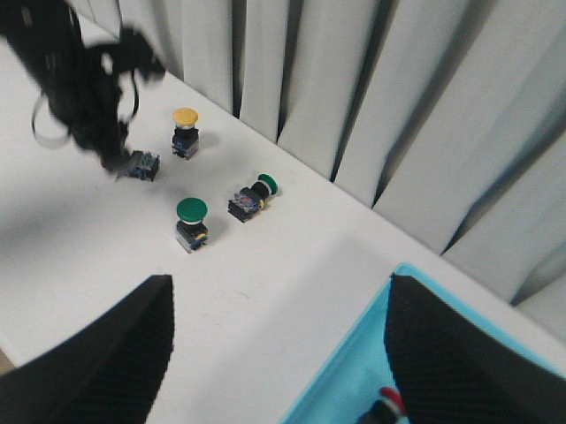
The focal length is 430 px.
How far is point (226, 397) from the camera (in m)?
0.489
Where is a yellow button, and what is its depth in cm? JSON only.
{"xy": [186, 117], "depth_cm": 65.9}
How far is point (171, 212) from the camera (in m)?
0.637
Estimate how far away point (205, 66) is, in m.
0.767
